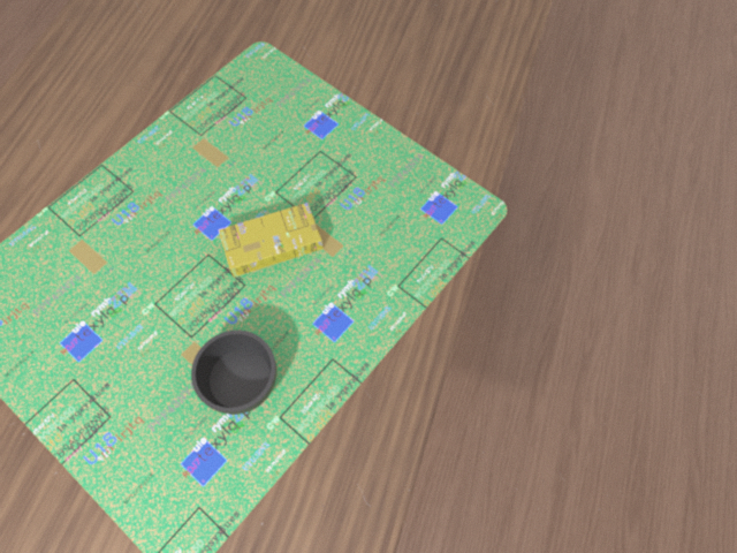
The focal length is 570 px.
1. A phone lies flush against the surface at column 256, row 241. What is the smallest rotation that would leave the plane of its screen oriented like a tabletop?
0°
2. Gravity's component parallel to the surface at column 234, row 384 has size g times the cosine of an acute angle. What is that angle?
90°
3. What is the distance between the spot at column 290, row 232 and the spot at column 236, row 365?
143 mm
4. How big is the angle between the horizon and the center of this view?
65°
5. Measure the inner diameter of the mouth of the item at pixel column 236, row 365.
67 mm
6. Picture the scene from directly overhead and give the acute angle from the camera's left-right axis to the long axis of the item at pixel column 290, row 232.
20°
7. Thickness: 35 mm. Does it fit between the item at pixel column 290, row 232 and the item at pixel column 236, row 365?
yep
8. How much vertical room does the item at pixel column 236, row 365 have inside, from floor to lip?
30 mm
